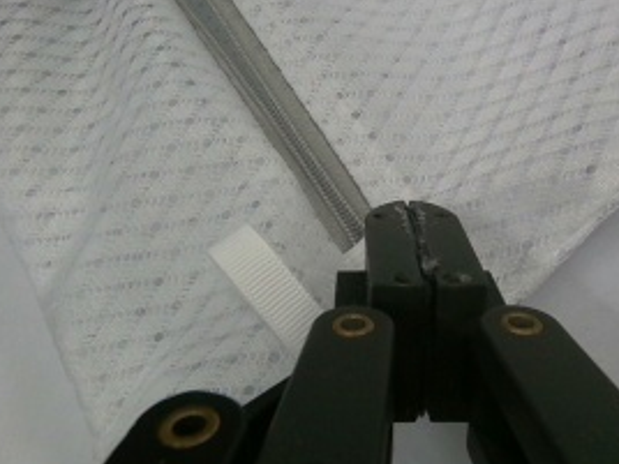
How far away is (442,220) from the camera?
87 mm

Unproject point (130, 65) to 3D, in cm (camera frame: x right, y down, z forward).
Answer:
(-4.4, -4.1, 13.1)

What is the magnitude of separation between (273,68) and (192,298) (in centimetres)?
6.5

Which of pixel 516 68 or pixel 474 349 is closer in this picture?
pixel 474 349

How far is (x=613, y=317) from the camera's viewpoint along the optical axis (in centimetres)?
9.3

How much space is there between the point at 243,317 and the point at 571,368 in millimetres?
59

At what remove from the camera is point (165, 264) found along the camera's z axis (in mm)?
105

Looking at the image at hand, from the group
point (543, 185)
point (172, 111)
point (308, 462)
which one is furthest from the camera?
point (172, 111)

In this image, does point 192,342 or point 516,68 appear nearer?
point 192,342

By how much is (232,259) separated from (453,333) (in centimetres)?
4.1

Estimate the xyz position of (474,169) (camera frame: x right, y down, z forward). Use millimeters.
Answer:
(34, -13, 100)

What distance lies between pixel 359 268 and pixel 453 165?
0.030 m

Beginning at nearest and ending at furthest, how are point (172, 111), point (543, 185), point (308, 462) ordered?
point (308, 462) < point (543, 185) < point (172, 111)

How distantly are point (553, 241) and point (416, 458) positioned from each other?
0.049 m

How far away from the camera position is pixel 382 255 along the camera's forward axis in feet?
0.260

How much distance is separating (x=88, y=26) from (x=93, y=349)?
9.4 cm

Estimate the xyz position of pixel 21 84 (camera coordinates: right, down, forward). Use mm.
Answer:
(-72, -37, 136)

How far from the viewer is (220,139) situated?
0.113m

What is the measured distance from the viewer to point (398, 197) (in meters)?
0.102

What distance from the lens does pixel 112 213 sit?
0.112 meters

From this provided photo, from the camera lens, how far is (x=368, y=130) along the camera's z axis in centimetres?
11.2

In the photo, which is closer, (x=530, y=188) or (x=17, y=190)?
(x=530, y=188)

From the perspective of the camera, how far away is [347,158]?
10.8 centimetres
